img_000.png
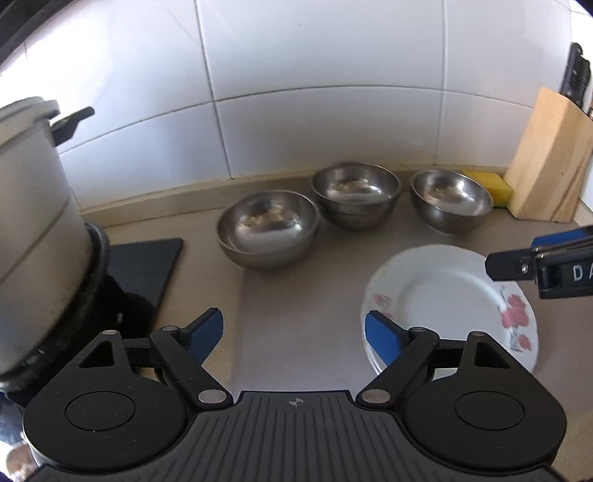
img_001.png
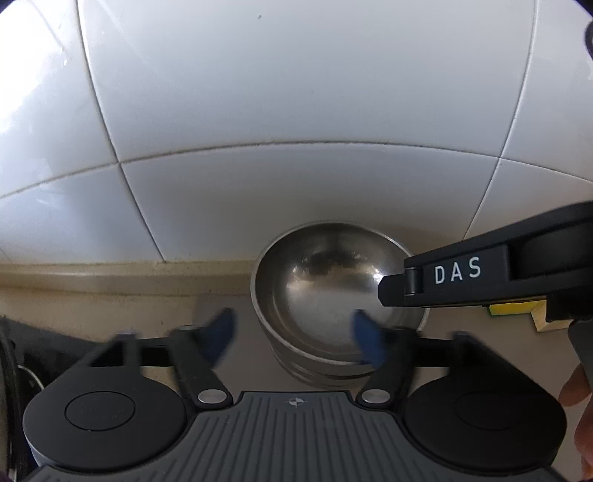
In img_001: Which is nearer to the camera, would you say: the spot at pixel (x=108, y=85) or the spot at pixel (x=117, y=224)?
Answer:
spot at pixel (x=108, y=85)
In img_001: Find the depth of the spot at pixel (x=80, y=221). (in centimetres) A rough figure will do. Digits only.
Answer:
23
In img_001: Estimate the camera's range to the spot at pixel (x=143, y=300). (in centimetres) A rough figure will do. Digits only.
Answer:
29
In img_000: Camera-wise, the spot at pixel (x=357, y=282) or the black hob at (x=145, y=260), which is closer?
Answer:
spot at pixel (x=357, y=282)
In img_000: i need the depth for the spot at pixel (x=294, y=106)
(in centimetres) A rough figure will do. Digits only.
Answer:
34
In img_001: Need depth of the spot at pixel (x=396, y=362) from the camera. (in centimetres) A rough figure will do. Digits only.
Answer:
8
